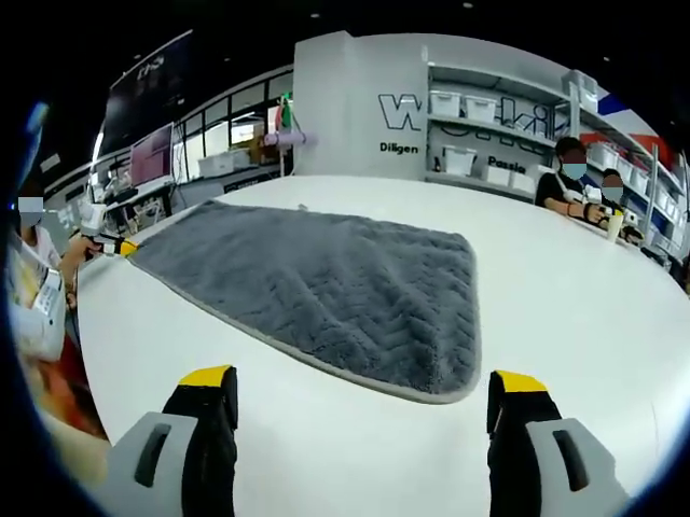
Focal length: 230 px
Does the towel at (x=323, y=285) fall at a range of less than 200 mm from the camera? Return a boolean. False
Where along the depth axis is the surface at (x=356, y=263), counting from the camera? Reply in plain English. The depth is 288 mm.
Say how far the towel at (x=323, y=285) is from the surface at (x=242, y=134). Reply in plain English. The distance is about 4632 mm.
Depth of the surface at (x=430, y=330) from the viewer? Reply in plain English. Approximately 184 mm.
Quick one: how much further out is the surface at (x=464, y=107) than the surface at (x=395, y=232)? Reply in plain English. 1149 mm behind.
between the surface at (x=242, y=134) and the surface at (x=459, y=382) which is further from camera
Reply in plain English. Farther: the surface at (x=242, y=134)
